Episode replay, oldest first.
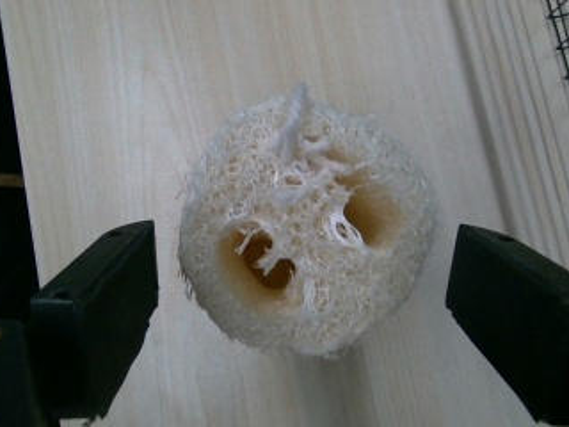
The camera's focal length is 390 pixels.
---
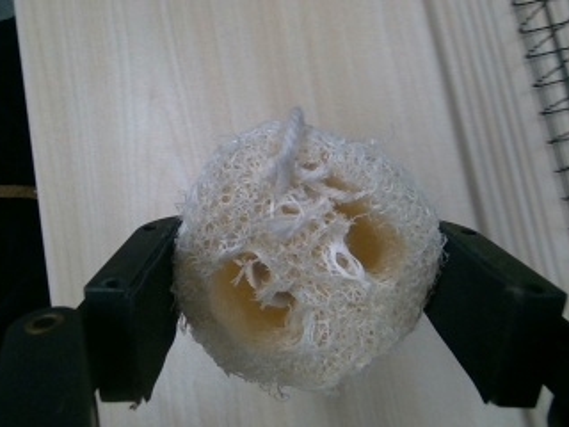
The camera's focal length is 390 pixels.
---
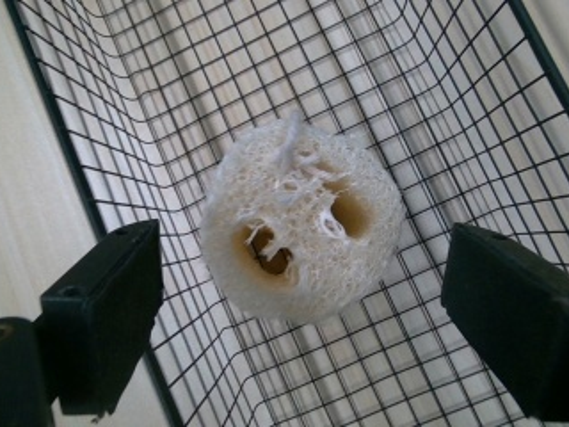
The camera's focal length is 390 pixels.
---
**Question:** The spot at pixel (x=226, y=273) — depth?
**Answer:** 11.7 cm

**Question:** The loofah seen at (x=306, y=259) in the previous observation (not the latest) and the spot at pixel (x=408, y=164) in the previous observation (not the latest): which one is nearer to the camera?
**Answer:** The loofah seen at (x=306, y=259) in the previous observation (not the latest)

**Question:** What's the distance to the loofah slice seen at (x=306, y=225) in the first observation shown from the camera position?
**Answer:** 9.1 cm

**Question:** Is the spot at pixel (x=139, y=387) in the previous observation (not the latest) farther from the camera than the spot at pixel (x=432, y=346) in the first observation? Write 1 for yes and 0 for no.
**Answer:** 0

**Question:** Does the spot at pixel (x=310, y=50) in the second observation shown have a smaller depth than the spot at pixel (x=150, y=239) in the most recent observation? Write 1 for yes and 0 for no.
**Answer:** 0

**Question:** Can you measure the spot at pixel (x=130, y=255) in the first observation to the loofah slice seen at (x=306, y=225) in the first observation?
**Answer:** 4.0 cm

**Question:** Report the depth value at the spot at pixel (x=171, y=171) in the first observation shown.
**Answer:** 17.5 cm

